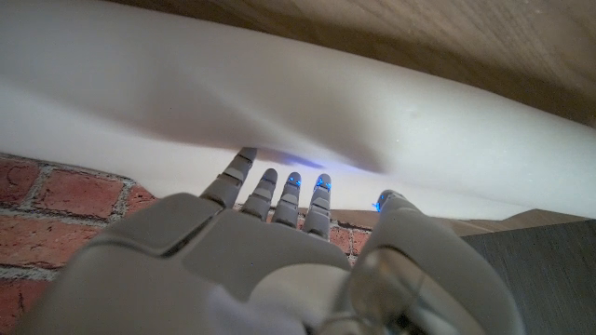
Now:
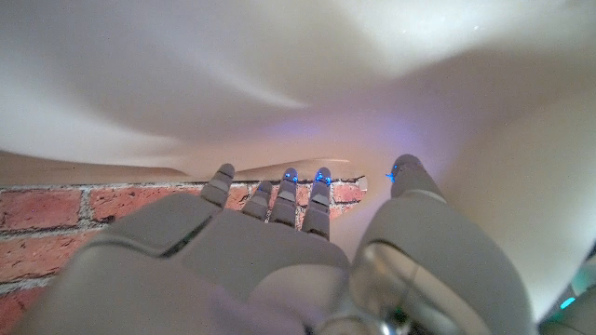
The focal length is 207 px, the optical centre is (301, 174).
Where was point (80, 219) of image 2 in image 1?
[113, 213]
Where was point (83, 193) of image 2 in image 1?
[124, 186]
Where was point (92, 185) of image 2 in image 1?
[135, 181]
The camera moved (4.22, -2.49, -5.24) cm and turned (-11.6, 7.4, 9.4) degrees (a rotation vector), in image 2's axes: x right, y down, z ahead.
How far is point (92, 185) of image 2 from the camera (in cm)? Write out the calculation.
Same point in image 1: (135, 181)
Lens distortion: small
Without the rotation = (135, 181) rotated by (11.6, -7.4, -9.4) degrees = (86, 170)
Shift in y = 170 - 185 = -15 px
Pixels from centre = 170 - 174 = -4 px
Depth = (focal length · move down - pixels from centre · move ahead) / shift = (207 · (-2.49) - (-4) · (-5.24)) / (-15) = (-515.43 - 20.96) / (-15) = -536.39 / (-15) = 35.8 cm
